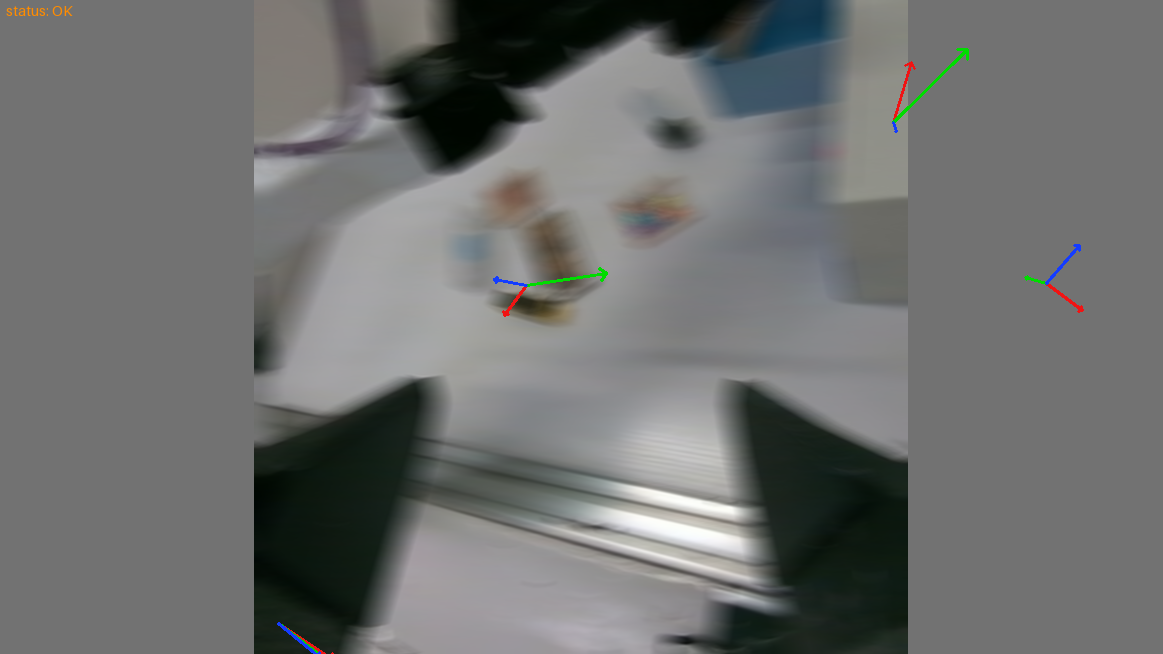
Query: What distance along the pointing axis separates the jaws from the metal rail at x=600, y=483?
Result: 13.7 centimeters
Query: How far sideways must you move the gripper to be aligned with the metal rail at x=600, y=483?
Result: right by 0.6 centimeters
